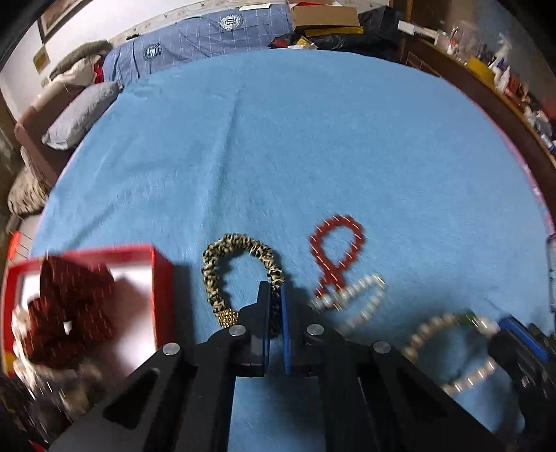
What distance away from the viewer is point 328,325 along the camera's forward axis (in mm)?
112

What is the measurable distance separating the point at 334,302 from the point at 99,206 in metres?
0.226

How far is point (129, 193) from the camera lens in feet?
0.538

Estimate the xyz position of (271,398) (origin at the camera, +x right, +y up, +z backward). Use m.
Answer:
(-0.003, -0.093, -0.094)

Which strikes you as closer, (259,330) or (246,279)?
(259,330)

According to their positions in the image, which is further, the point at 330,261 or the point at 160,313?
the point at 330,261

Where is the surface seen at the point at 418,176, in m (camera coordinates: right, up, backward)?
(0.135, 0.054, -0.165)

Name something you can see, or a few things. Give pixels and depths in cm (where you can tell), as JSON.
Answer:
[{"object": "gold bead clasp", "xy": [229, 318], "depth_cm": 11.0}, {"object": "red box", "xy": [153, 278], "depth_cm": 9.9}, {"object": "pale bead strand", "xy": [358, 299]}, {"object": "blue bedcover", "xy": [278, 156], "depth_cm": 17.4}, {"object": "leopard-print bracelet", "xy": [240, 271]}, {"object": "red bead bracelet", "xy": [337, 243]}]

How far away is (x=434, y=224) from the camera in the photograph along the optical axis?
0.463 feet

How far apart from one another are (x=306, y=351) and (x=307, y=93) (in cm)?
27.6

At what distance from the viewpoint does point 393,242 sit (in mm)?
136

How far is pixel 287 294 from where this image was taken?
101 millimetres

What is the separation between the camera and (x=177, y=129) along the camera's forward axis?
20.4cm

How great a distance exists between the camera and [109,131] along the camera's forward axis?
8.86 inches

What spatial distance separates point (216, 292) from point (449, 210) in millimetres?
203

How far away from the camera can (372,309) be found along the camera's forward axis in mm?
115

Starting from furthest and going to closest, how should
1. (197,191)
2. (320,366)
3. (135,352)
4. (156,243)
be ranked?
(197,191), (156,243), (135,352), (320,366)

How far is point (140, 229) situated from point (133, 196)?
40mm
